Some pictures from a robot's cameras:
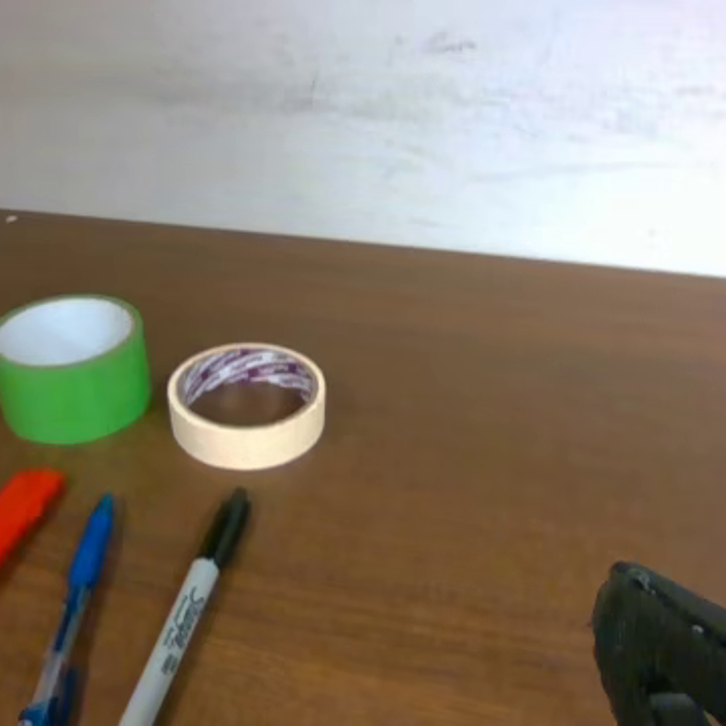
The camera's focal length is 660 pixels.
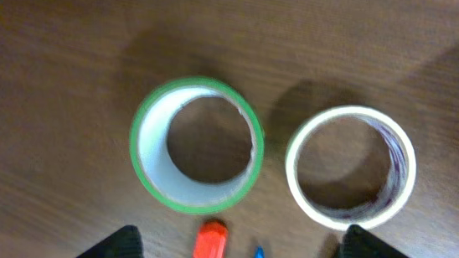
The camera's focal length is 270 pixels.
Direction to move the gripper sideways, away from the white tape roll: left.
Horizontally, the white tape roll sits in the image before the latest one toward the left.
